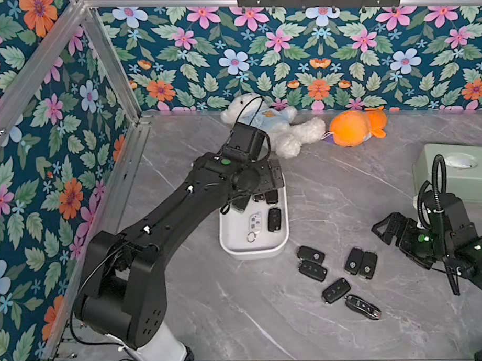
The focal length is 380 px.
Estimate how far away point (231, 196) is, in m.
0.645
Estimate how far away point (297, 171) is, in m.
1.085
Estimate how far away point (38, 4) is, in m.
0.830
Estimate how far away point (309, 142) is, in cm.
109.1
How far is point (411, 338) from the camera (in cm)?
81.0
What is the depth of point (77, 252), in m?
0.975
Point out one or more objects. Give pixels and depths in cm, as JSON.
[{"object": "orange plush fish", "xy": [347, 127], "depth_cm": 108.7}, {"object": "black chrome key lowest", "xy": [363, 307], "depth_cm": 83.2}, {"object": "black key", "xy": [314, 270], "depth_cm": 88.7}, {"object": "black flip key", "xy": [339, 289], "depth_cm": 86.0}, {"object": "black key", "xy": [303, 252], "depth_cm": 92.1}]
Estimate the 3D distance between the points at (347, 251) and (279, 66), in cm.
56.1
